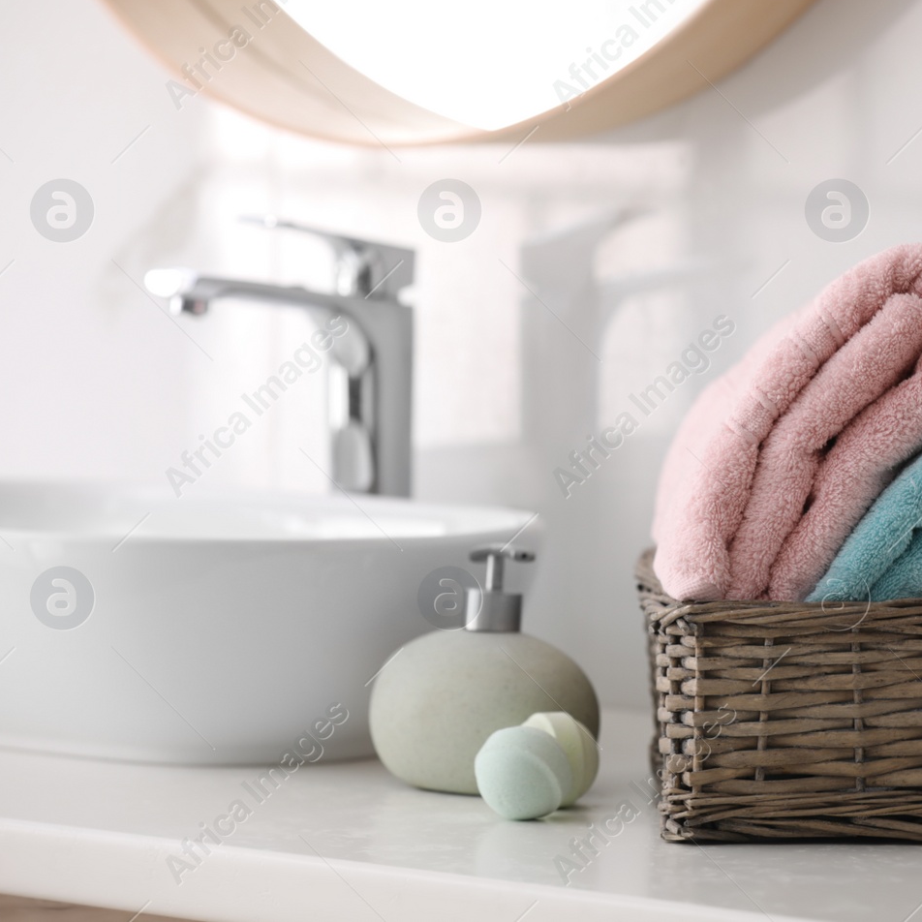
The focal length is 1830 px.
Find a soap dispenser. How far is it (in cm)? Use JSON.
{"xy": [473, 686], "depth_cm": 101.1}
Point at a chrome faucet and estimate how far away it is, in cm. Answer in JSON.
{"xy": [352, 355], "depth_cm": 139.2}
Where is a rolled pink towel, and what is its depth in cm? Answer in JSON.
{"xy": [818, 426], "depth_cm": 90.3}
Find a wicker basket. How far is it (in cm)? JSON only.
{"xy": [897, 718], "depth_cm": 89.8}
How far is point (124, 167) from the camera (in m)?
1.643
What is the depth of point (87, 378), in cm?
165.3
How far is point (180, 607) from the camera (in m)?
1.025
